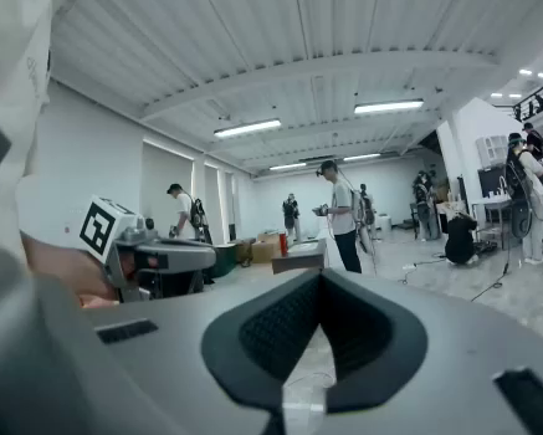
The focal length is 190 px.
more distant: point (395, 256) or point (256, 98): point (395, 256)
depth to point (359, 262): 2.3 m
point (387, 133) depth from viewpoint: 3.9 m
